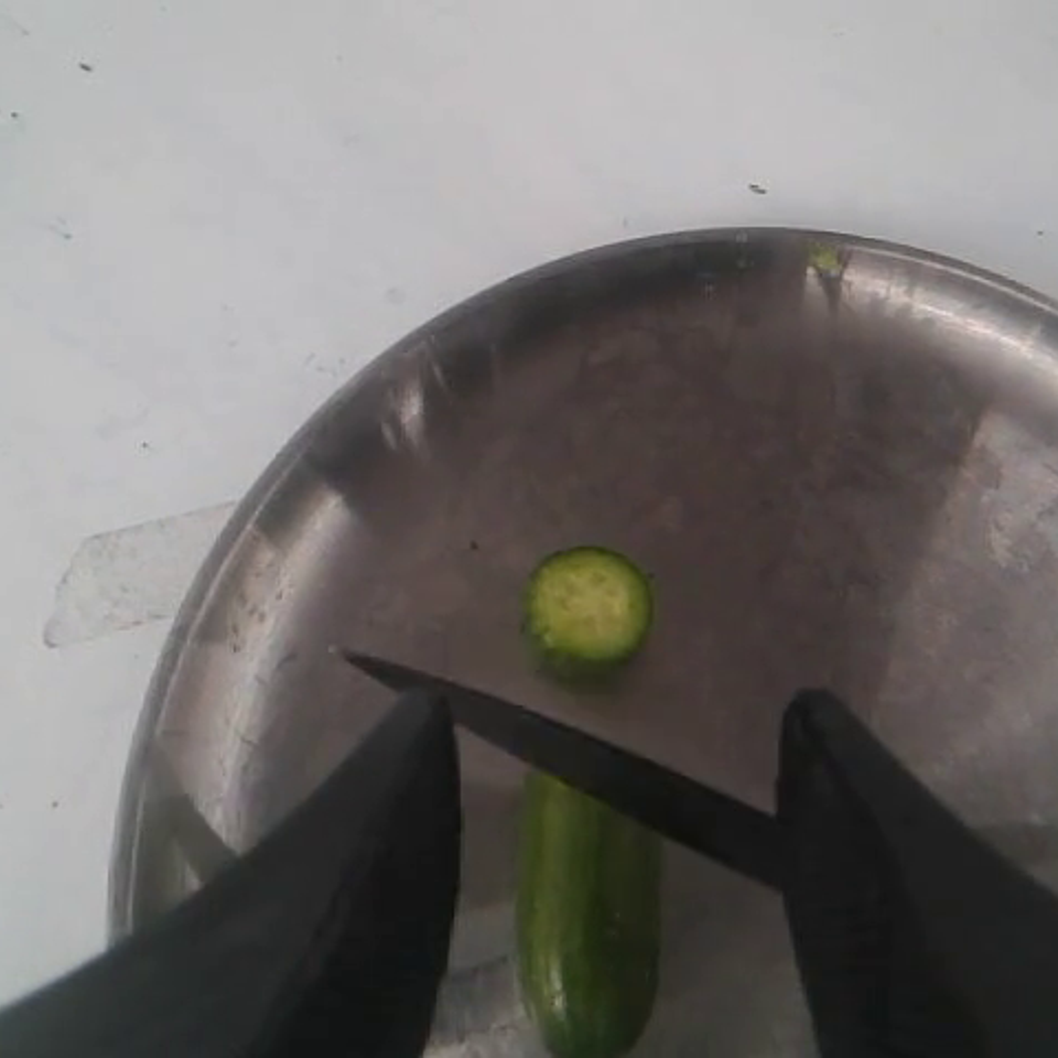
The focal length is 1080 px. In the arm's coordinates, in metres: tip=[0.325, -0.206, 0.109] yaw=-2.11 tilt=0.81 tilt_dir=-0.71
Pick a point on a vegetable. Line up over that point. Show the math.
Vegetable: pixel (591, 951)
Going straight down, the gripper lands at: (548, 838)
Gap right in the image ≈ 0.007 m
Gap up in the image ≈ -0.017 m
Image right, in the arm's axes = (cos(yaw), sin(yaw)) = (cos(-2.11), sin(-2.11)) = (-0.513, -0.858)
Image up, in the arm's axes = (-sin(yaw), cos(yaw)) = (0.858, -0.513)
Move = gap right × image right + gap up × image up = 0.007 × (-0.513, -0.858) + (-0.017) × (0.858, -0.513) = (-0.018, 0.003) m
New position = tip + move = (0.325, -0.206) + (-0.018, 0.003) = (0.307, -0.203) m
Length of the move = √((-0.018)² + 0.003²) = 0.018 m
Lined up before moving (within 0.02 m)? 0.018 < 0.02, so yes
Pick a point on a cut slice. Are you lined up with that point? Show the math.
Cut slice: pixel (591, 609)
Going straight down, the gripper lands at: (548, 838)
Gap right in the image ≈ 0.008 m
Gap up in the image ≈ 0.042 m
Image right, in the arm's axes = (cos(yaw), sin(yaw)) = (cos(-2.11), sin(-2.11)) = (-0.513, -0.858)
Image up, in the arm's axes = (-sin(yaw), cos(yaw)) = (0.858, -0.513)
Move = gap right × image right + gap up × image up = 0.008 × (-0.513, -0.858) + 0.042 × (0.858, -0.513) = (0.032, -0.028) m
New position = tip + move = (0.325, -0.206) + (0.032, -0.028) = (0.357, -0.234) m
Length of the move = √(0.032² + (-0.028)²) = 0.043 m
Lined up (within 0.02 m)? 0.043 ≥ 0.02, so no
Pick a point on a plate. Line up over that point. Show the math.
Plate: pixel (1008, 552)
Going straight down, the gripper lands at: (548, 838)
Gap right in the image ≈ 0.103 m
Gap up in the image ≈ 0.065 m
Image right, in the arm's axes = (cos(yaw), sin(yaw)) = (cos(-2.11), sin(-2.11)) = (-0.513, -0.858)
Image up, in the arm's axes = (-sin(yaw), cos(yaw)) = (0.858, -0.513)
Move = gap right × image right + gap up × image up = 0.103 × (-0.513, -0.858) + 0.065 × (0.858, -0.513) = (0.003, -0.122) m
New position = tip + move = (0.325, -0.206) + (0.003, -0.122) = (0.328, -0.328) m
Length of the move = √(0.003² + (-0.122)²) = 0.122 m
Lined up before moving (within 0.02 m)? 0.122 ≥ 0.02, so no
